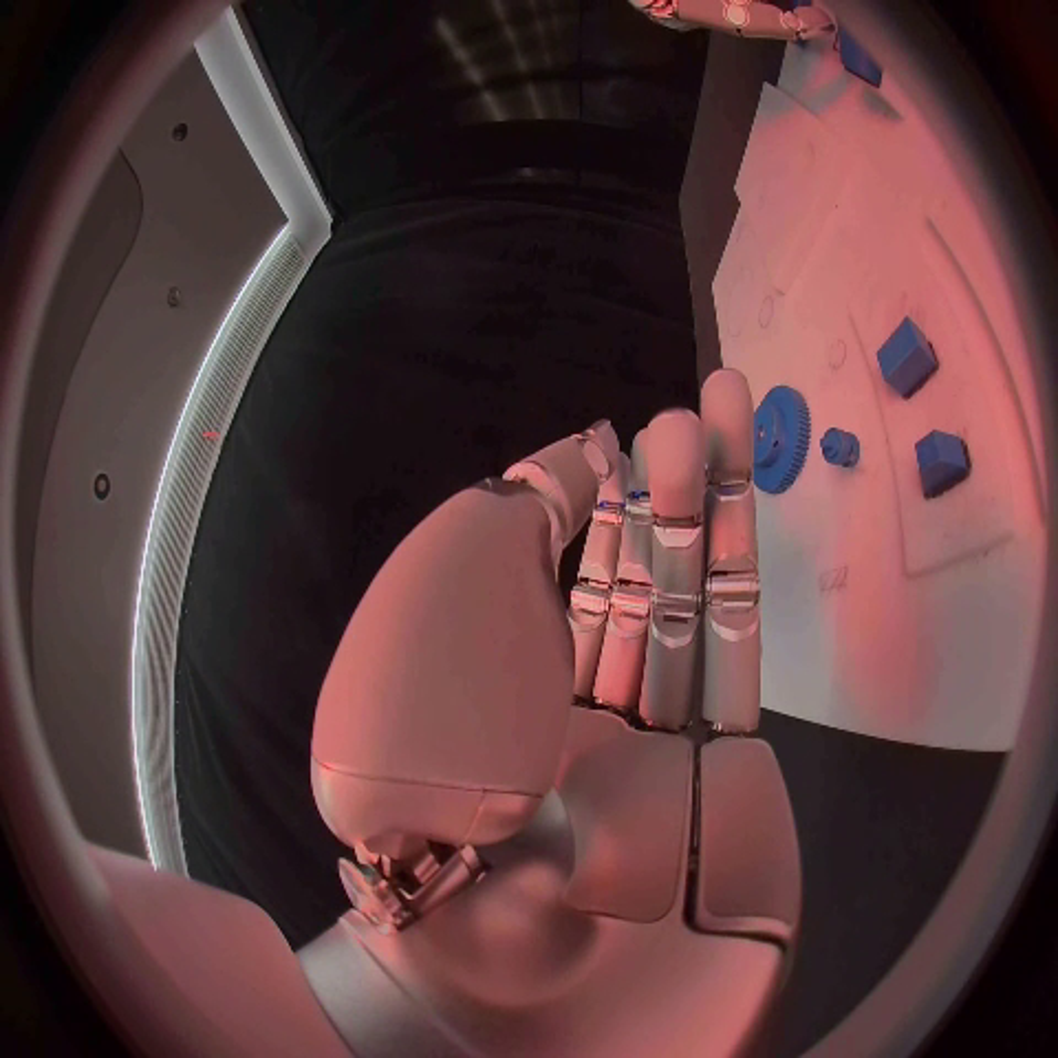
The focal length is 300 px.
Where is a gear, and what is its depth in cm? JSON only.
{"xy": [776, 433], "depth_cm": 14.9}
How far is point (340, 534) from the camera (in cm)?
63.8
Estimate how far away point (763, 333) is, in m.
0.181
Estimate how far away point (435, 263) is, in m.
0.791
